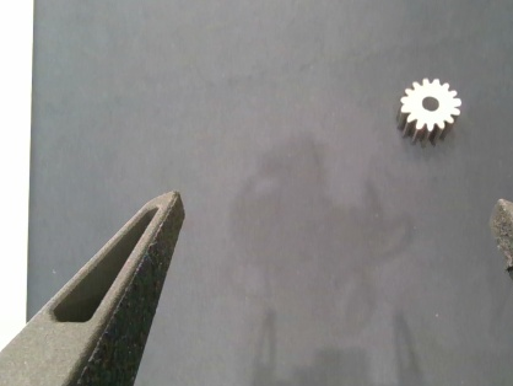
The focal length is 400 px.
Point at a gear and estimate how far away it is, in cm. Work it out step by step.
Position in the image: (431, 103)
Opposite edges: (414, 139), (441, 84)
Apparent size = sqrt((441 - 414)**2 + (139 - 84)**2) = 61 px
Real size ~ 5.3 cm
Distance from the camera = focal length * real size / apparent size = 400 * 5.3 / 61 = 34.8 cm
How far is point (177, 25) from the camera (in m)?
0.425
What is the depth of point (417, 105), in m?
0.350
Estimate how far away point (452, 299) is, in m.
0.332
